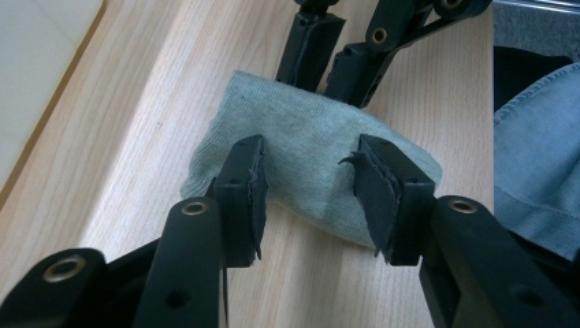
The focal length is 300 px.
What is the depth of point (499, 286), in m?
0.049
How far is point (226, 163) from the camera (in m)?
0.082
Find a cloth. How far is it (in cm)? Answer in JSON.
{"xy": [311, 126], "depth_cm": 9.3}
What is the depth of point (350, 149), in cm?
9.3
